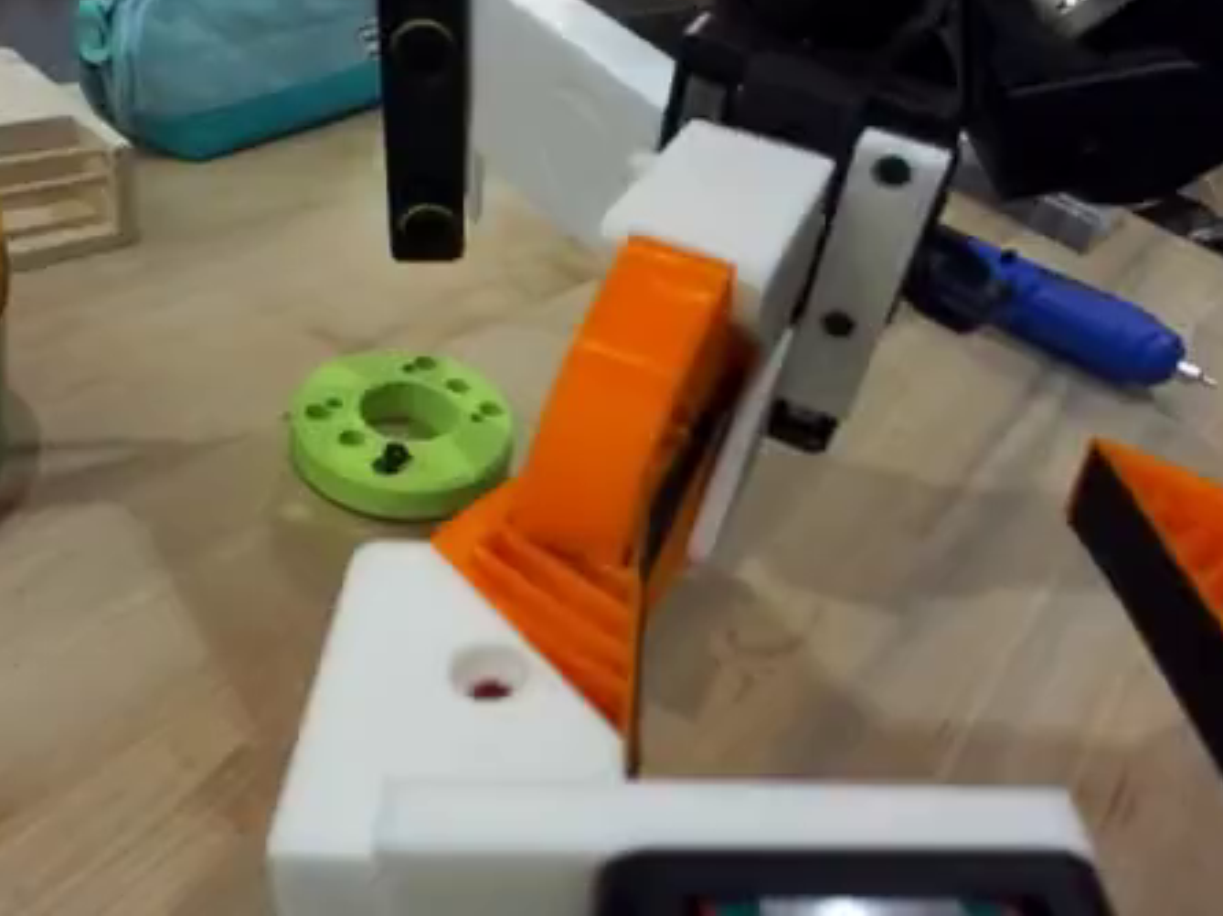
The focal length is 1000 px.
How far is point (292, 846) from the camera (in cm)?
9.2
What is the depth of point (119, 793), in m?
0.28
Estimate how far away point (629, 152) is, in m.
0.25
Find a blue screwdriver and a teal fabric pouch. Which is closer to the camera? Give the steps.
Blue screwdriver: at (1021, 286), depth ~ 61.1 cm
Teal fabric pouch: at (228, 28), depth ~ 55.3 cm
Depths: 55.3 < 61.1
Closer: teal fabric pouch
